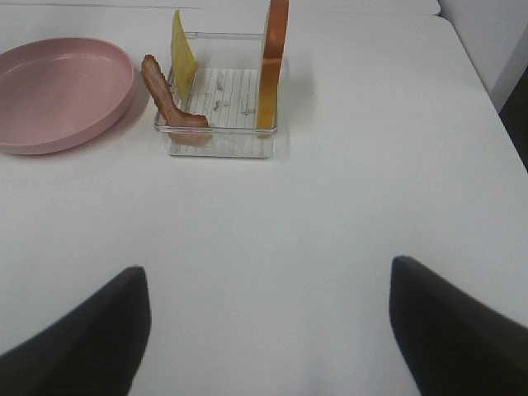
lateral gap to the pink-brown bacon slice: Left by 11 cm
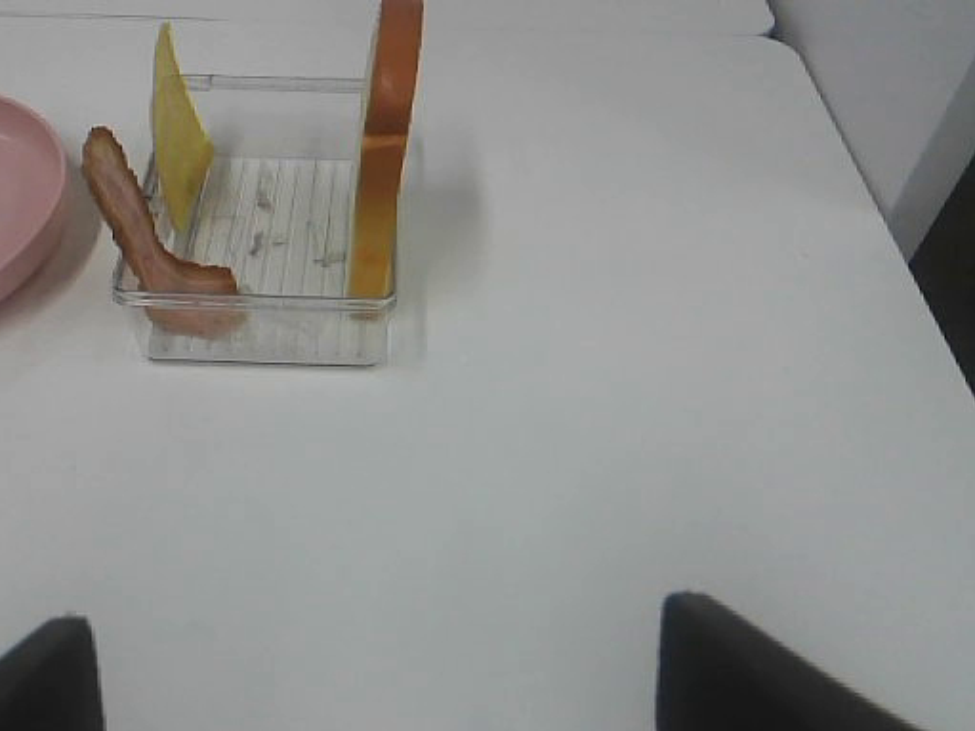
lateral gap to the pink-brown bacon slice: Left by 9 cm
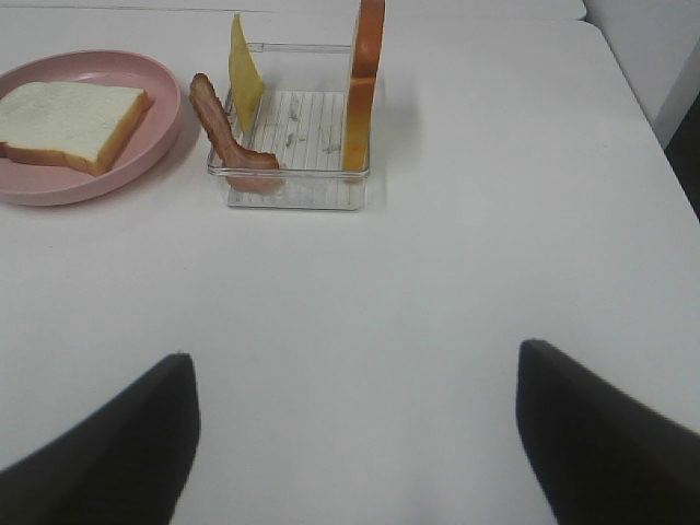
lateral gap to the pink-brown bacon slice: Left by 11 cm
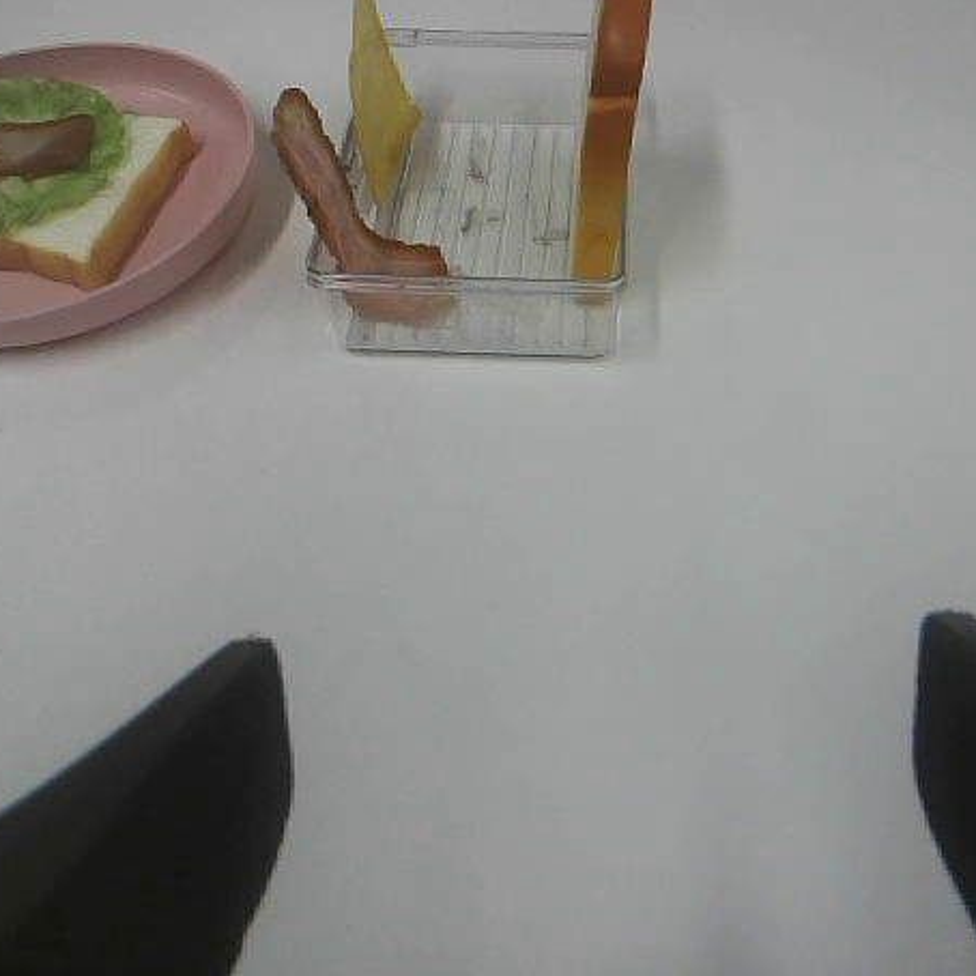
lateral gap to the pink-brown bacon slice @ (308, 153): Left by 11 cm
